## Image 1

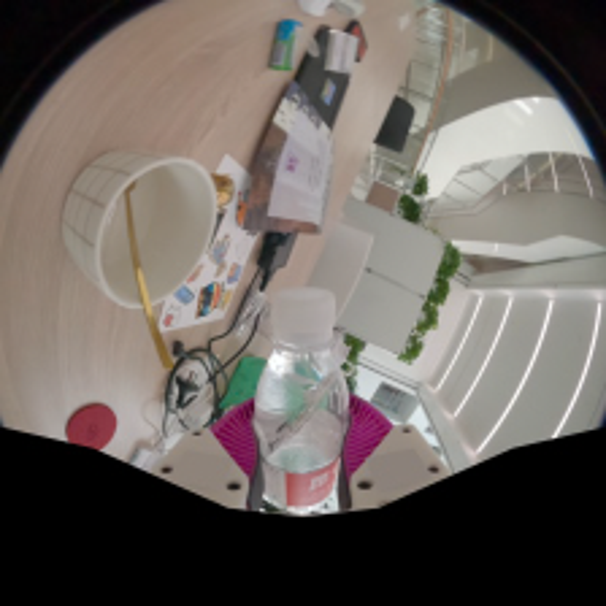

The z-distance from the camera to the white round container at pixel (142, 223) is 13.0 centimetres.
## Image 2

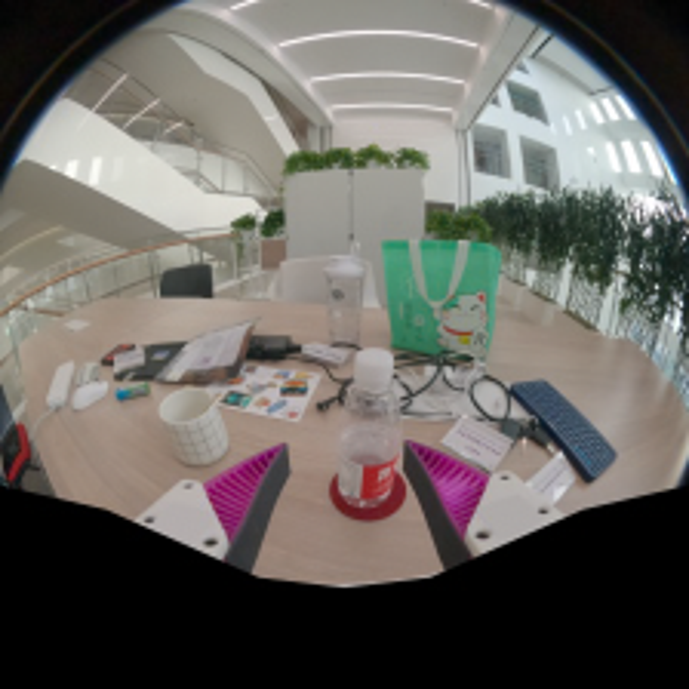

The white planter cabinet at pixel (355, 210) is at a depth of 264.8 centimetres.
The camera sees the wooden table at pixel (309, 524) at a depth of 22.9 centimetres.
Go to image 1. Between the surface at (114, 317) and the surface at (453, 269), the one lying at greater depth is the surface at (453, 269).
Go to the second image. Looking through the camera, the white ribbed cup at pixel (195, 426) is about 26.6 centimetres away.
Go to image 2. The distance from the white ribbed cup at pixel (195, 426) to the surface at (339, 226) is 282.5 centimetres.
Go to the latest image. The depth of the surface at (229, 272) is 442.2 centimetres.
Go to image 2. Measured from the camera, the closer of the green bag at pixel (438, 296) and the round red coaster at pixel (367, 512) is the round red coaster.
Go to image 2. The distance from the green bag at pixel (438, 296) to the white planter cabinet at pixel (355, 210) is 251.0 centimetres.
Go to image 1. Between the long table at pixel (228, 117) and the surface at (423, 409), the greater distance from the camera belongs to the surface at (423, 409).
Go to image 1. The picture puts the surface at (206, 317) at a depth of 31.6 centimetres.
